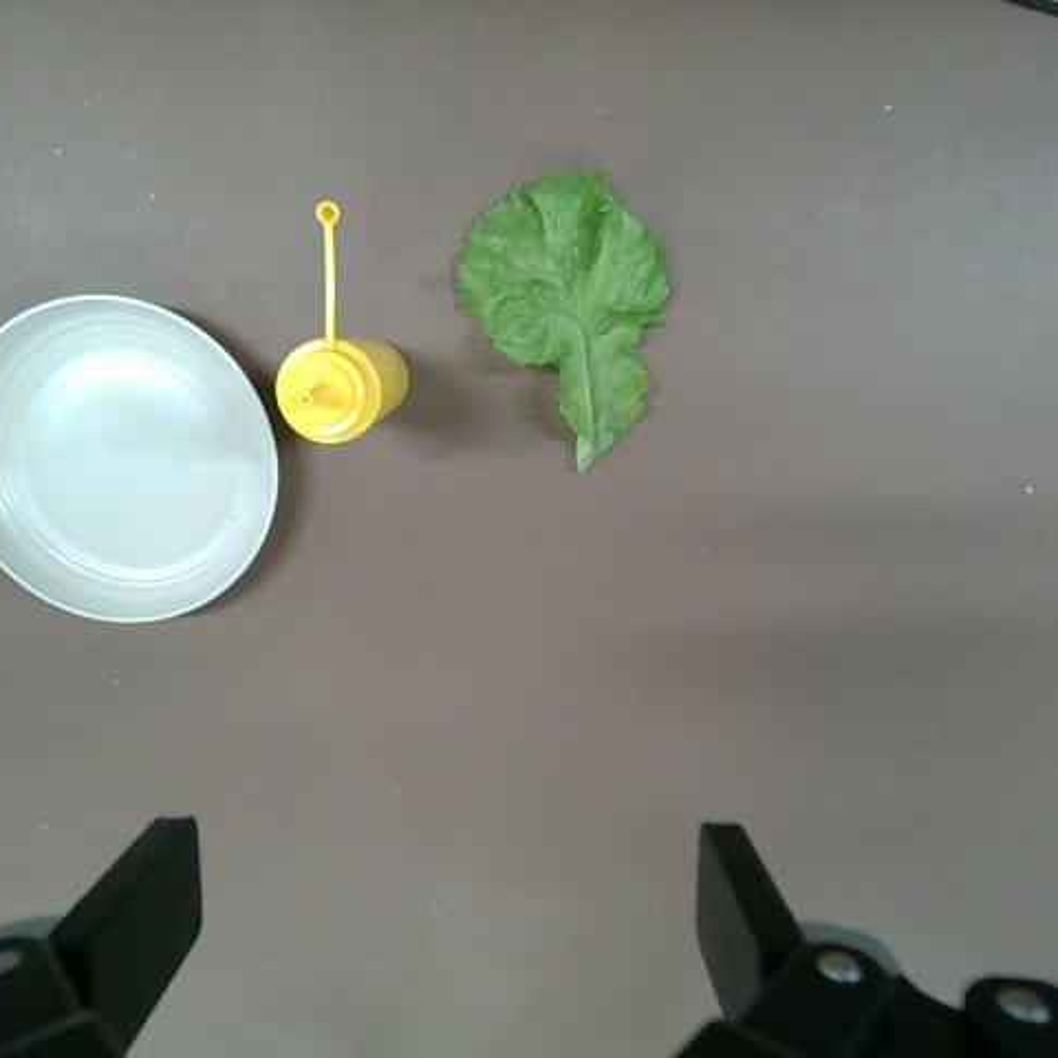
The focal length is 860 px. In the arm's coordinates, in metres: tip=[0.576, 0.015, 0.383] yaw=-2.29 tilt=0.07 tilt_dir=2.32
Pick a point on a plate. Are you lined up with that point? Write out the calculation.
Plate: at (113, 450)
Going straight down, the gripper lands at: (493, 515)
Error right in the picture ≈ -0.235 m
Error up in the picture ≈ 0.045 m
Picture right, in the arm's axes = (cos(yaw), sin(yaw)) = (cos(-2.29), sin(-2.29)) = (-0.659, -0.752)
Picture up, in the arm's axes = (-sin(yaw), cos(yaw)) = (0.752, -0.659)
Move = error right × picture right + error up × picture up = -0.235 × (-0.659, -0.752) + 0.045 × (0.752, -0.659) = (0.189, 0.147) m
Goal = tip + move = (0.576, 0.015) + (0.189, 0.147) = (0.765, 0.162) m
Length of the move = √(0.189² + 0.147²) = 0.239 m
Lined up (within 0.02 m)? 0.239 ≥ 0.02, so no
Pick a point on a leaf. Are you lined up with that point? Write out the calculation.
Leaf: at (563, 281)
Going straight down, the gripper lands at: (493, 515)
Error right in the picture ≈ 0.043 m
Error up in the picture ≈ 0.142 m
Picture right, in the arm's axes = (cos(yaw), sin(yaw)) = (cos(-2.29), sin(-2.29)) = (-0.659, -0.752)
Picture up, in the arm's axes = (-sin(yaw), cos(yaw)) = (0.752, -0.659)
Move = error right × picture right + error up × picture up = 0.043 × (-0.659, -0.752) + 0.142 × (0.752, -0.659) = (0.078, -0.126) m
Goal = tip + move = (0.576, 0.015) + (0.078, -0.126) = (0.654, -0.111) m
Length of the move = √(0.078² + (-0.126)²) = 0.148 m
Lined up (within 0.02 m)? 0.148 ≥ 0.02, so no
